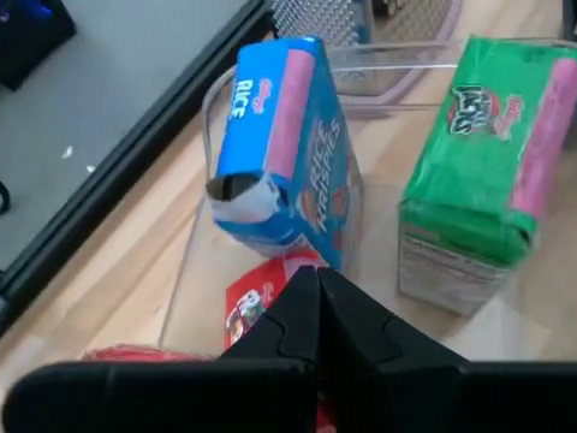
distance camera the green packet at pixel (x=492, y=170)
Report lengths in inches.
It's 5 in away.
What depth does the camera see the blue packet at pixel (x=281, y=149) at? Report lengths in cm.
The blue packet at pixel (x=281, y=149) sits about 13 cm away.
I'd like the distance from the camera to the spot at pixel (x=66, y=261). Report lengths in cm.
I'd say 30 cm.
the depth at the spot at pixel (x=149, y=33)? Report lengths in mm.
It's 1782 mm away.
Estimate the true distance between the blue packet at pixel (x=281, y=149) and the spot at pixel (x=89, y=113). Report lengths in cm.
Approximately 180 cm.
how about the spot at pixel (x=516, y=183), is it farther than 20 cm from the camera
No
